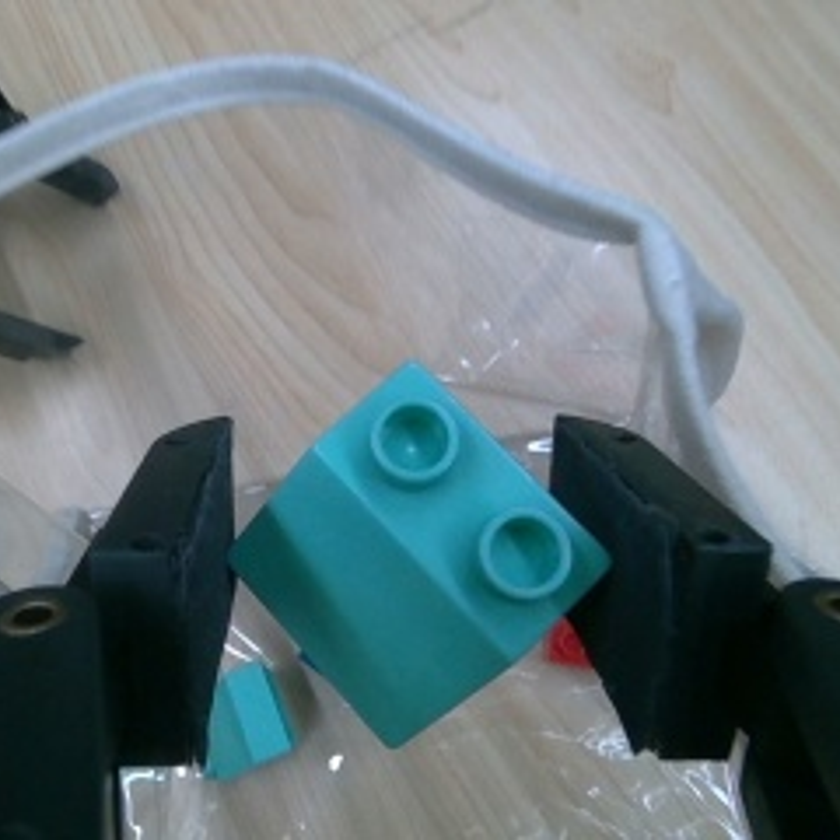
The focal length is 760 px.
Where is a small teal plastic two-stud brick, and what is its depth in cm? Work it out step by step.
Position in the image: (414, 558)
Endpoints: (308, 455), (510, 663)
Size in the image = √((510 − 308)² + (663 − 455)²) = 290 px
True size ≈ 3.0 cm
Depth = focal length × true size ÷ size in the image = 760 × 3.0 ÷ 290 = 7.9 cm
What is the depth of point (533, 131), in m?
0.342
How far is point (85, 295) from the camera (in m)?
0.336
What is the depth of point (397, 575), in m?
0.080
